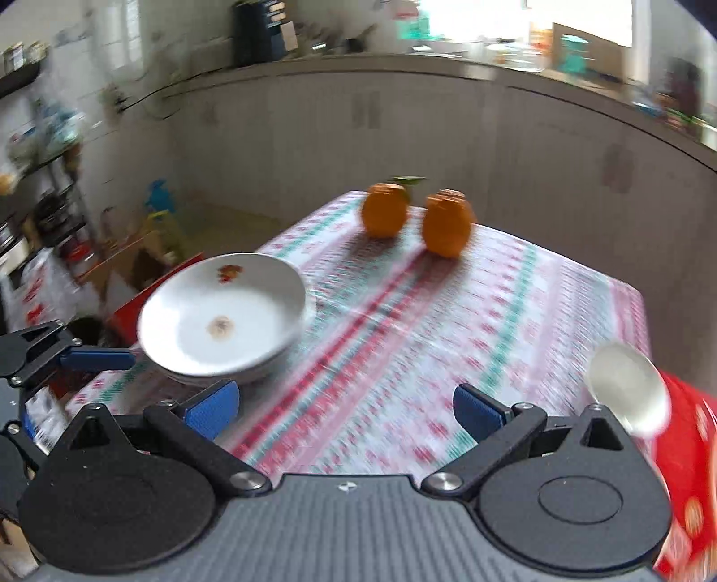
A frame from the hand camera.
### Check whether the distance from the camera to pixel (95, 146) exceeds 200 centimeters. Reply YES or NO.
NO

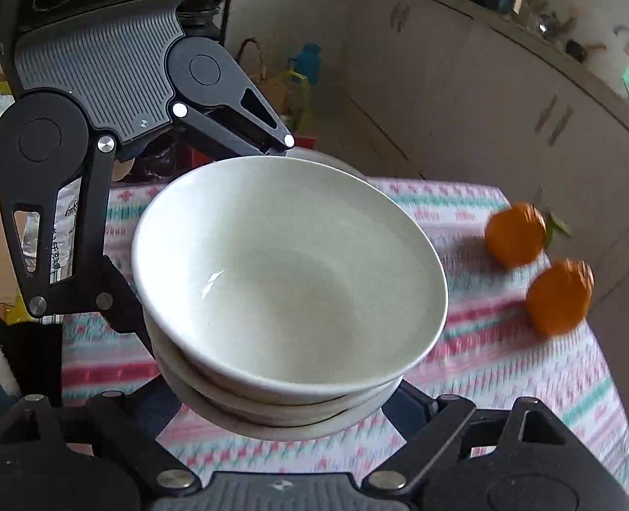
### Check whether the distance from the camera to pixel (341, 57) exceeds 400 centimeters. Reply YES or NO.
NO

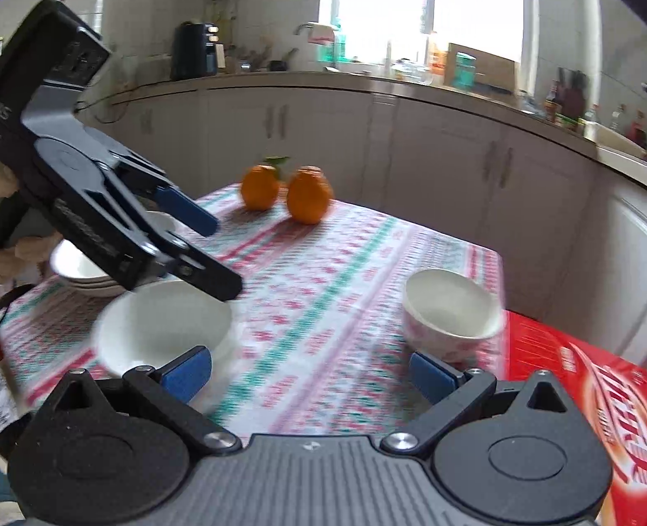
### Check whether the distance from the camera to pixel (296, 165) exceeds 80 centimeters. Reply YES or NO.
YES

